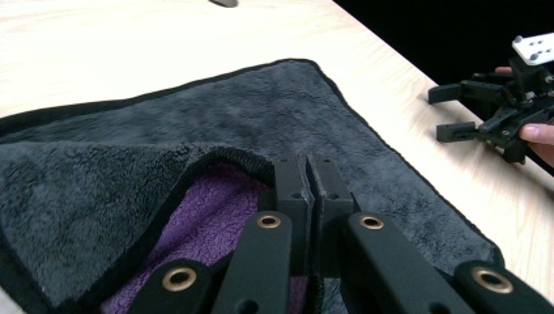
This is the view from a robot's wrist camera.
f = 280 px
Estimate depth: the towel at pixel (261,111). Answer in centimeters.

It's about 26.2cm away.

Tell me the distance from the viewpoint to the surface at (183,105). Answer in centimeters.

About 23.1cm from the camera.

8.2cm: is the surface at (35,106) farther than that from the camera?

yes

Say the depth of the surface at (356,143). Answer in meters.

That's 0.294m.

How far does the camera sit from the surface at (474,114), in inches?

It's roughly 18.0in from the lens.

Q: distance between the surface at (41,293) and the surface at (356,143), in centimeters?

About 26.2cm, straight-line.

